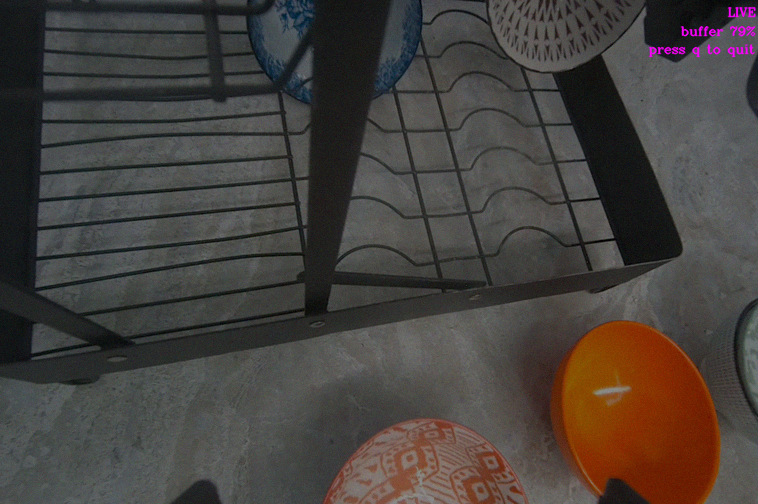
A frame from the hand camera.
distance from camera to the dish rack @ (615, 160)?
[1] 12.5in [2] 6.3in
1

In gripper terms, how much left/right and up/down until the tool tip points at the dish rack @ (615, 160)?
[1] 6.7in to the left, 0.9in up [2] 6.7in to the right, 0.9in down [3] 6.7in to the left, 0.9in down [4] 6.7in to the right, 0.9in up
4

